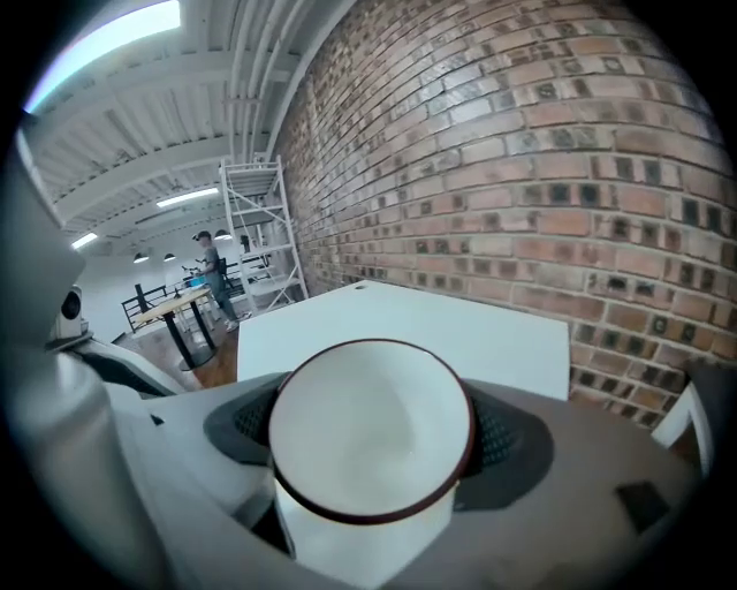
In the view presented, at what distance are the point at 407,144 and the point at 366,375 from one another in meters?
0.660

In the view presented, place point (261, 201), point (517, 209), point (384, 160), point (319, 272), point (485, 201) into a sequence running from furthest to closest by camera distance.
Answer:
point (261, 201), point (319, 272), point (384, 160), point (485, 201), point (517, 209)

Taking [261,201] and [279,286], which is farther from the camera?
[261,201]

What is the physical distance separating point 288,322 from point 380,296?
0.330 m

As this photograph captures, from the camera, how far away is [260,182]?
5.427 ft

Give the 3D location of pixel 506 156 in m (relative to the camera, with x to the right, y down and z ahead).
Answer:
(0.315, -0.313, 0.276)

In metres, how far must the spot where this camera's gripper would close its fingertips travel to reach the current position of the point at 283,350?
0.347

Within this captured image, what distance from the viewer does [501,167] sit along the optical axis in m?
0.296

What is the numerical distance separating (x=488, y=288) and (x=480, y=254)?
9.8cm

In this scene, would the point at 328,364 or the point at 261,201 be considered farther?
the point at 261,201

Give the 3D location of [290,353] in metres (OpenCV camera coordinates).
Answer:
(-0.182, 0.142, 0.365)

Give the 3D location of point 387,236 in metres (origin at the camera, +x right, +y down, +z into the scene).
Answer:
(0.070, -0.221, 0.679)

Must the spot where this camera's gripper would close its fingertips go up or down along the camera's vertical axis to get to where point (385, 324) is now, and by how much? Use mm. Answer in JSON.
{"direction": "down", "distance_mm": 32}

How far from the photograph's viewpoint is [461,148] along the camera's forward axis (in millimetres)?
348

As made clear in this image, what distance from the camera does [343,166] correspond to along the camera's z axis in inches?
29.56

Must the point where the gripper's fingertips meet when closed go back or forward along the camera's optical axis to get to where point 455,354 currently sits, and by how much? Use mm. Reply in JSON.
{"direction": "forward", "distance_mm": 183}

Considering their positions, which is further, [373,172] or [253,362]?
[373,172]

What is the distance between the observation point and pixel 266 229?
2.772 meters

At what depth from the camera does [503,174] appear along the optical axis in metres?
0.299

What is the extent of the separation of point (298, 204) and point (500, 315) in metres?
1.634

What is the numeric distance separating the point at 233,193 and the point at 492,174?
197.8cm

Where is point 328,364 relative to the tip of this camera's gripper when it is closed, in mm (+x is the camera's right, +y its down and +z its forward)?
(-14, -16, -24)

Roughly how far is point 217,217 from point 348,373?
19.521 feet

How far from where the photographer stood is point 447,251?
0.496 metres

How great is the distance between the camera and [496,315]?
37.9 centimetres

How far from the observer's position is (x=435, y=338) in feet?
1.137

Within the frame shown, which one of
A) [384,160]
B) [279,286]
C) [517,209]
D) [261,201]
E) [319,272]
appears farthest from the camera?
[261,201]
